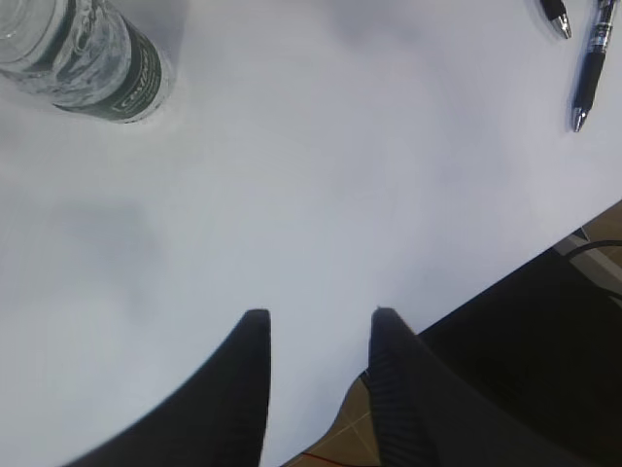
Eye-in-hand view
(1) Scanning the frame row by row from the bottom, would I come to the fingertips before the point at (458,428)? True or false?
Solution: false
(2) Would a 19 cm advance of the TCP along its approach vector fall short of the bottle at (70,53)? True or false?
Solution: false
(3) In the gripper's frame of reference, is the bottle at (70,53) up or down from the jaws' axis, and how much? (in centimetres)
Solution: up by 6.4
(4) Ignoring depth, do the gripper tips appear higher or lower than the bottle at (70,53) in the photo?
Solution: lower
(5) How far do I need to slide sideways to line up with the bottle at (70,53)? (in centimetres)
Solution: left by 10.8
